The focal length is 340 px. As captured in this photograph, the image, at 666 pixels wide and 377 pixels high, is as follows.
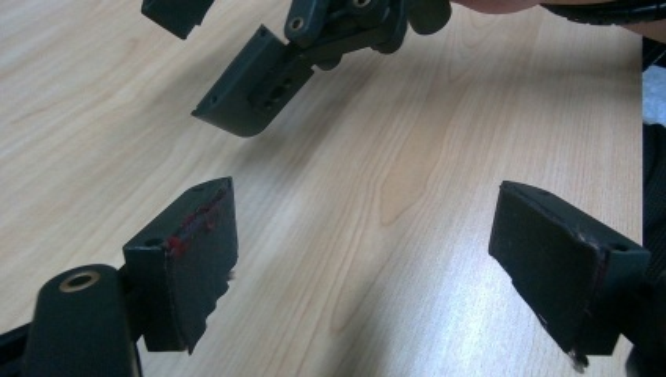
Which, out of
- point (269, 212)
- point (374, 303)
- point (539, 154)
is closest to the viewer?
point (374, 303)

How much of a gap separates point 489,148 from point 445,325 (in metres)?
0.112

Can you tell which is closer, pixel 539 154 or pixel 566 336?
pixel 566 336

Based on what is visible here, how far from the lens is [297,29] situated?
4.12 inches

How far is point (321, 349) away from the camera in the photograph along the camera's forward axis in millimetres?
145

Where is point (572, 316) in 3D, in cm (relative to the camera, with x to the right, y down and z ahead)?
(5.0, 2.7, 7.1)

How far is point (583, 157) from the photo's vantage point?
0.206 meters

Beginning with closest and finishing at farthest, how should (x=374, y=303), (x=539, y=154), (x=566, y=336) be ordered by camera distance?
(x=566, y=336)
(x=374, y=303)
(x=539, y=154)

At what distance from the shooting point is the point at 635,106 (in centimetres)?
23.1

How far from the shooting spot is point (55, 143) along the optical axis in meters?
0.199

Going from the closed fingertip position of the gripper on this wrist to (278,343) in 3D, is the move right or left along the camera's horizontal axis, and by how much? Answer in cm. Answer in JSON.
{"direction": "left", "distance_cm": 3.3}

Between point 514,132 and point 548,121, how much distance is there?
1.10 inches

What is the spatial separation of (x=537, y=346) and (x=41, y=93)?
0.317 m

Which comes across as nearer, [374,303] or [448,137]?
[374,303]

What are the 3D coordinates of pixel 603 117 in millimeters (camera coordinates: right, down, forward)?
(180, -48, 225)

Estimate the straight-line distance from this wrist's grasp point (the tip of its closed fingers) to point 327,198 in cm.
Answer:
7.3

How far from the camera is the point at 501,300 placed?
0.519ft

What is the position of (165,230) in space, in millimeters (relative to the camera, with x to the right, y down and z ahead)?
(-34, 8, 70)

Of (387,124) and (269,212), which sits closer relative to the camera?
(269,212)

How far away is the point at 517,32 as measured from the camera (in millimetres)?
274

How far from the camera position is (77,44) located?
0.813ft

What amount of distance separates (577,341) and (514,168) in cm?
14.8

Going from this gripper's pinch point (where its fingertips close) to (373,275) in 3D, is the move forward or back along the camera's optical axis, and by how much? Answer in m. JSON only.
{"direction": "forward", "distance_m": 0.050}

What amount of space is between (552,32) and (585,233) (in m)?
0.278

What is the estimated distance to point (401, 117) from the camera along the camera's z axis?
0.221 m

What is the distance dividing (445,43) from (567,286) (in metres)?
0.237

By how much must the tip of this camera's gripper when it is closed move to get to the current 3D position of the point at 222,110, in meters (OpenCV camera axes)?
(-0.047, -0.034, 0.002)
